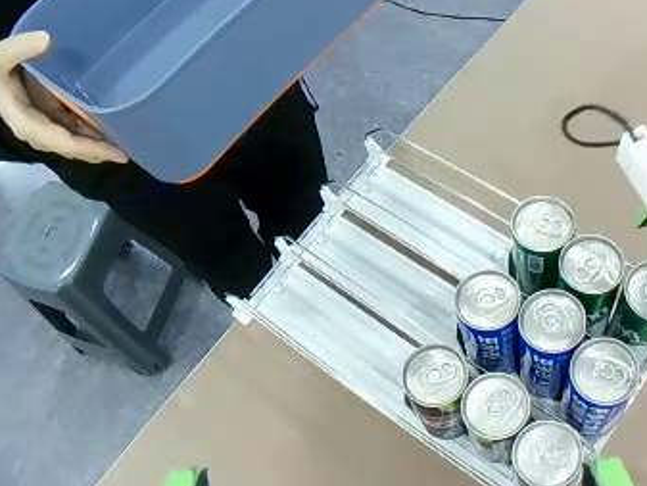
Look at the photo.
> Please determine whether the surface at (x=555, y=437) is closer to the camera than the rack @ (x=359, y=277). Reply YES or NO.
YES
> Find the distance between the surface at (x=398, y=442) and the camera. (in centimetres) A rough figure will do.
Close to 62 centimetres.
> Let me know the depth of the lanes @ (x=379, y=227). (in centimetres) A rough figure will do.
Maybe 73 centimetres.
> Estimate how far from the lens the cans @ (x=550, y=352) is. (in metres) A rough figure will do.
It's 0.48 metres away.
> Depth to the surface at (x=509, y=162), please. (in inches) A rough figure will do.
That's 29 inches.
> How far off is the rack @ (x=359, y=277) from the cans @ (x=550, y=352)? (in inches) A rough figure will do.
10 inches
